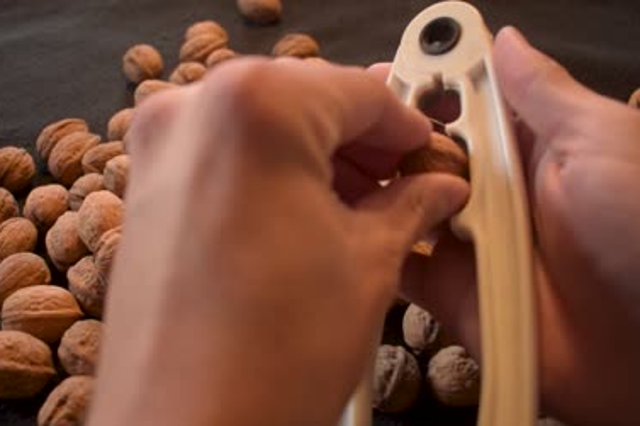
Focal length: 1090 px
the walnut shell at (41, 311) z distance from camera	51.8 cm.
the walnut shell at (41, 311) overall length	3.9 cm.
